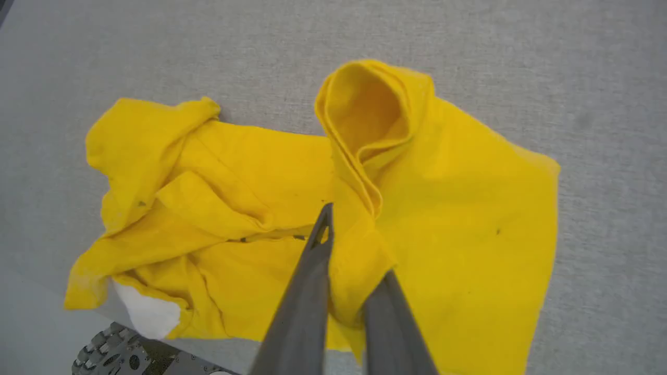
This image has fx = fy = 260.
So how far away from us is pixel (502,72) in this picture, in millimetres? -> 152 millimetres.
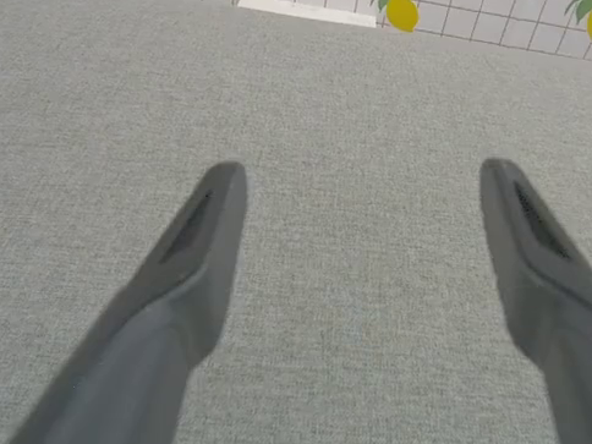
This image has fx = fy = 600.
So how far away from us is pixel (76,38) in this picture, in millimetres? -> 378 millimetres.
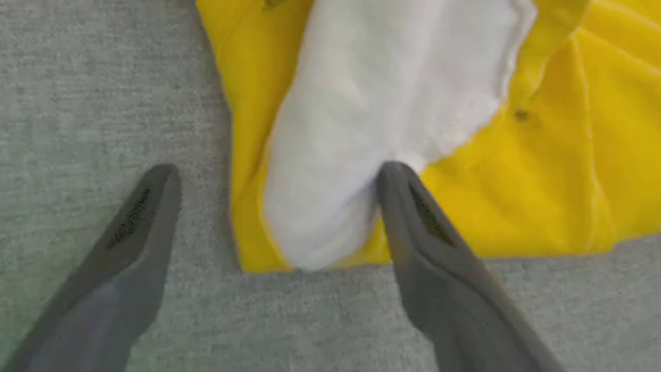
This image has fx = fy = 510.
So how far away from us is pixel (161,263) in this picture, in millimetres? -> 87 millimetres.
